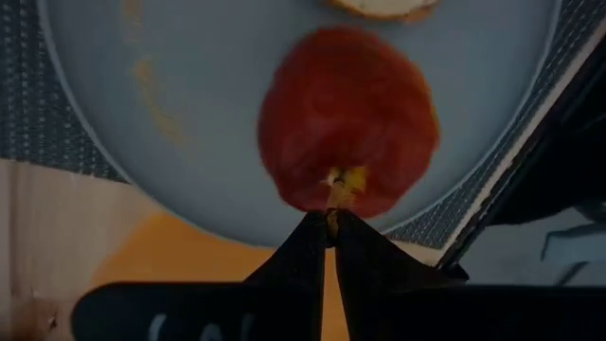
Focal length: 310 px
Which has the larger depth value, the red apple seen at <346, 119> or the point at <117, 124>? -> The more distant is the point at <117, 124>.
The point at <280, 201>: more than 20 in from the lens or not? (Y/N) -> N
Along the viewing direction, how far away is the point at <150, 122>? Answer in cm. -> It's about 18 cm away.
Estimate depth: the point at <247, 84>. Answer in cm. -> That's 18 cm.
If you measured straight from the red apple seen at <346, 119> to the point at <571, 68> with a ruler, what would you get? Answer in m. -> About 0.21 m.
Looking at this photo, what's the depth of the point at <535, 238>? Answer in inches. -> Roughly 12 in from the viewpoint.
